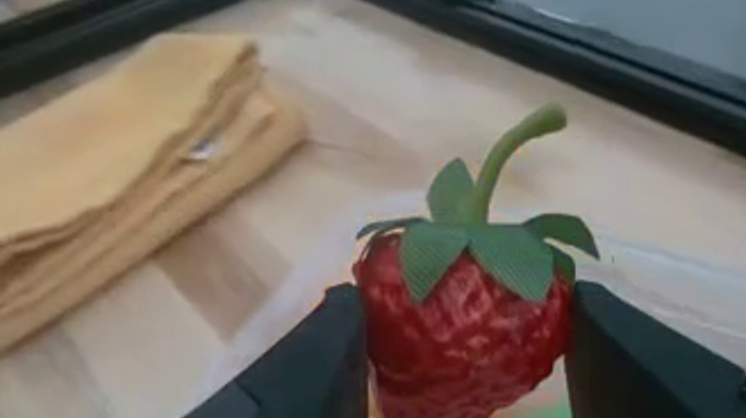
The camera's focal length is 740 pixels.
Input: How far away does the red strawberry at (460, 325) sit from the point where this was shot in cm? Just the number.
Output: 9.7
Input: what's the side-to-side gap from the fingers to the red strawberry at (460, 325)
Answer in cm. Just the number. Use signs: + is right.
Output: -0.2
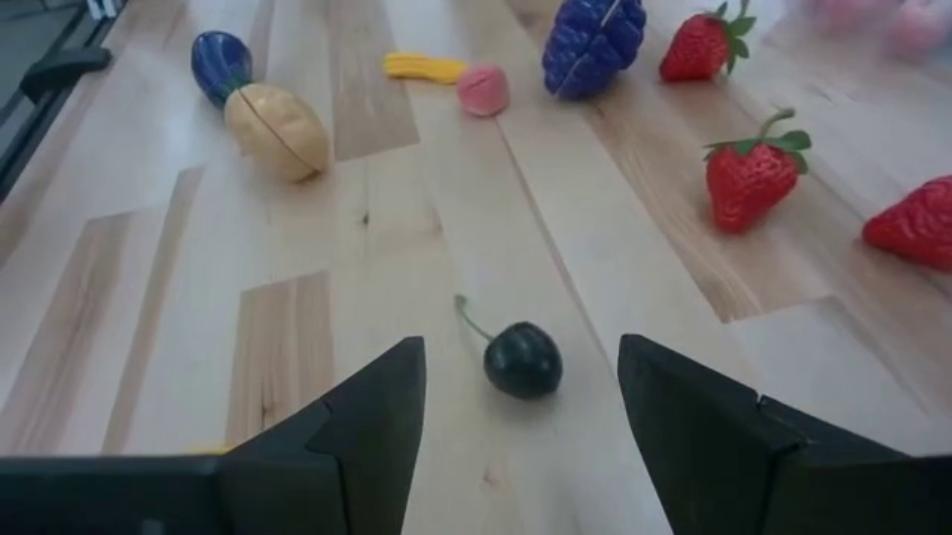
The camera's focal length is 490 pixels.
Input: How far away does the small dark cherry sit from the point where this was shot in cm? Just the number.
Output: 15.0
